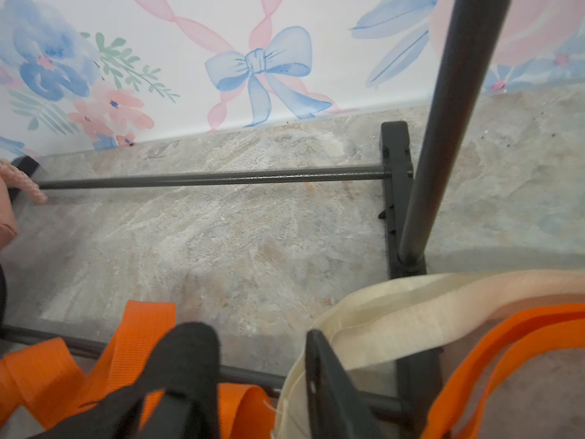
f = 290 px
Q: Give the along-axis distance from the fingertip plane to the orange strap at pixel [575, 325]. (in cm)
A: 6.7 cm.
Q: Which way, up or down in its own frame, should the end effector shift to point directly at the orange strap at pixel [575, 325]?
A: Down.
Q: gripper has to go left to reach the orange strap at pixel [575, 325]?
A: No.
